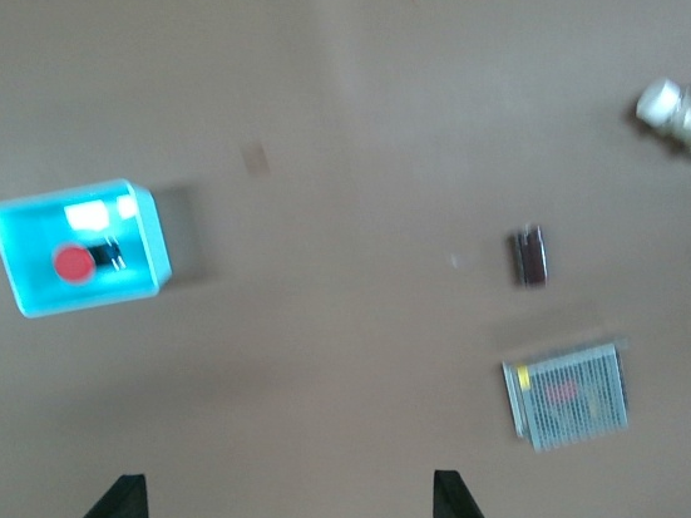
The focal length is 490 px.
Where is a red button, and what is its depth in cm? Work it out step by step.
Location: (73, 262)
Opposite edges: (54, 264), (94, 264)
Apparent size = 94 - 54 = 40 px
Real size ≈ 3.8 cm
Distance = focal length · real size / apparent size = 490 · 3.8 / 40 = 46.5 cm
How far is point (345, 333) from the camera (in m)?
0.563
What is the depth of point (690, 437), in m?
0.593
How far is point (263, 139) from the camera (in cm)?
51.7
